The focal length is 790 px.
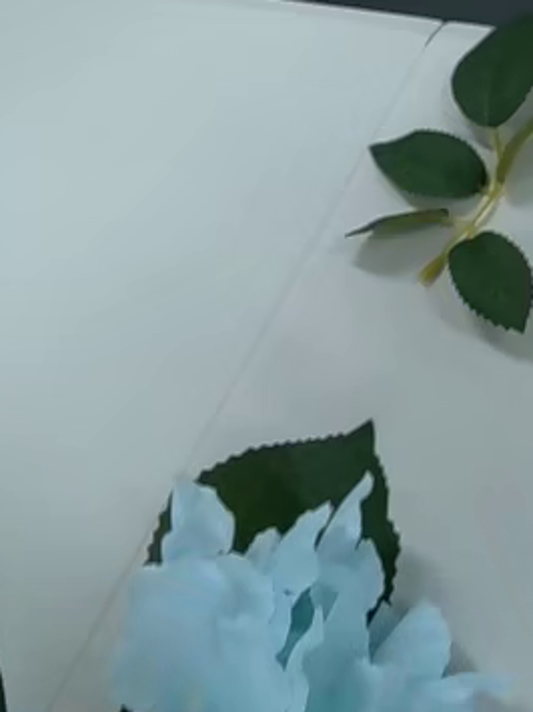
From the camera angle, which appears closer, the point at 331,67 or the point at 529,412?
the point at 529,412

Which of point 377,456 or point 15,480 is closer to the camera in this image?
point 377,456

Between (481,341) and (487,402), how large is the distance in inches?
0.92

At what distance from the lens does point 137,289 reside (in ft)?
1.27

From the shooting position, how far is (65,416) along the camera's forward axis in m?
0.38

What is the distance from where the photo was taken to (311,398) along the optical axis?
320mm

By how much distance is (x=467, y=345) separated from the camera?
0.30 metres

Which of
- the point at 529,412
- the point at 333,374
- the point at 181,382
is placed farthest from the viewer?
the point at 181,382

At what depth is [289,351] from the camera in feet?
1.09

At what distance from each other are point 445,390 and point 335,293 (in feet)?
0.21

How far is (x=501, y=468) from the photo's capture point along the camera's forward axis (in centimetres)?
27.5

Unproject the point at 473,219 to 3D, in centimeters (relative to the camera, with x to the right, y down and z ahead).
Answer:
(8.4, -5.5, 31.1)

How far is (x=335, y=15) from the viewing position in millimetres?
391

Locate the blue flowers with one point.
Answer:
(303, 706)

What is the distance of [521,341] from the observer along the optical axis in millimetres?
286

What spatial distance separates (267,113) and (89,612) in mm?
242

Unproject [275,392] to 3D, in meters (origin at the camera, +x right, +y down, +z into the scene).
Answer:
(0.004, 0.014, 0.329)

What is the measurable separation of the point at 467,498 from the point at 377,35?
0.749ft
